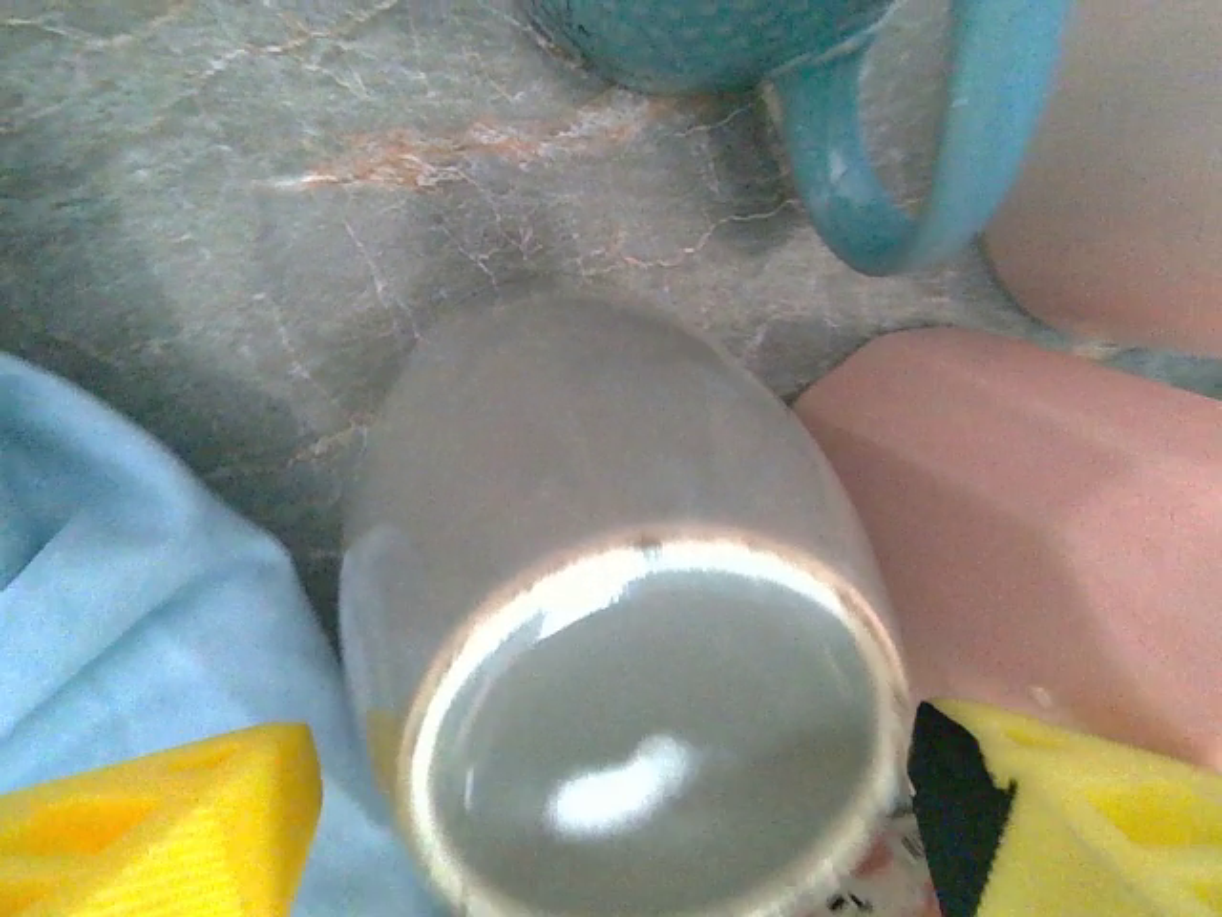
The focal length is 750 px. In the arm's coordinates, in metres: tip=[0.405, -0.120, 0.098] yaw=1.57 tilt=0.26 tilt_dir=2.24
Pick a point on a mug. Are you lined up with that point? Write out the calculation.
Mug: pixel (676, 46)
Spot straight below the gripper: (611, 738)
Error right in the image ≈ 0.022 m
Error up in the image ≈ 0.089 m
Image right, in the arm's axes = (cos(yaw), sin(yaw)) = (cos(1.57), sin(1.57)) = (0.001, 1.000)
Image up, in the arm's axes = (-sin(yaw), cos(yaw)) = (-1.000, 0.001)
Move = error right · image right + error up · image up = 0.022 · (0.001, 1.000) + 0.089 · (-1.000, 0.001) = (-0.089, 0.022) m
Target = tip + move = (0.405, -0.120) + (-0.089, 0.022) = (0.316, -0.098) m
Distance to move = √((-0.089)² + 0.022²) = 0.092 m
Lined up (within 0.02 m)? 0.092 ≥ 0.02, so no
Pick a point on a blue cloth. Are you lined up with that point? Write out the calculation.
Blue cloth: pixel (159, 629)
Spot straight below the gripper: (611, 738)
Error right in the image ≈ -0.069 m
Error up in the image ≈ -0.002 m
Image right, in the arm's axes = (cos(yaw), sin(yaw)) = (cos(1.57), sin(1.57)) = (0.001, 1.000)
Image up, in the arm's axes = (-sin(yaw), cos(yaw)) = (-1.000, 0.001)
Move = error right · image right + error up · image up = -0.069 · (0.001, 1.000) + (-0.002) · (-1.000, 0.001) = (0.002, -0.069) m
Target = tip + move = (0.405, -0.120) + (0.002, -0.069) = (0.407, -0.189) m
Distance to move = √(0.002² + (-0.069)²) = 0.069 m
Lined up (within 0.02 m)? 0.069 ≥ 0.02, so no
